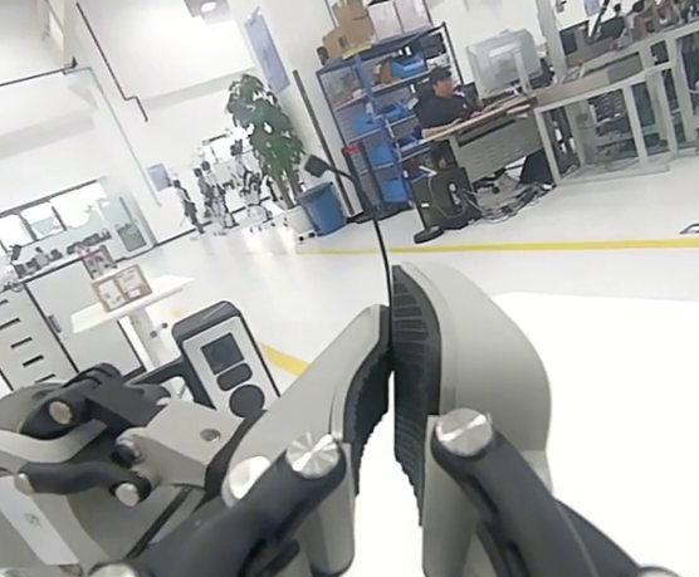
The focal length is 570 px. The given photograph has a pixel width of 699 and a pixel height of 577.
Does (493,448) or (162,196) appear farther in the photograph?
(162,196)

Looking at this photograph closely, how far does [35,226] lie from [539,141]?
5455mm

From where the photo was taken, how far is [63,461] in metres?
0.204

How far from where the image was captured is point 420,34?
481.0cm

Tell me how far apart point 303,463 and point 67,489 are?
0.476 ft

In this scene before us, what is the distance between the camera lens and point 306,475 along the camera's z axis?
0.274ft

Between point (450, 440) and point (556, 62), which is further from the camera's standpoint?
point (556, 62)

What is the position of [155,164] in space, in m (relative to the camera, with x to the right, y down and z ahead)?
(-2.216, -1.432, 6.697)

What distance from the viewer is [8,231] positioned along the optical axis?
21.125 feet

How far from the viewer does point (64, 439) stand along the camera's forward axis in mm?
209

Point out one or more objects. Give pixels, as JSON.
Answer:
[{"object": "thin black zip tie", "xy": [379, 243]}]

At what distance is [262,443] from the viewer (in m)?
0.091

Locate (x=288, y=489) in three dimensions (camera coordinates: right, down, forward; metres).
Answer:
(-0.008, 0.029, 0.082)

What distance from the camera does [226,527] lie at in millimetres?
77

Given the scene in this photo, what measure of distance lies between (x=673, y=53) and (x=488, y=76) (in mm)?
1282

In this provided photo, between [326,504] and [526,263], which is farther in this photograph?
[526,263]

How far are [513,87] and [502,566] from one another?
468.2cm

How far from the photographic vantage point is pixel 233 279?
5149 millimetres
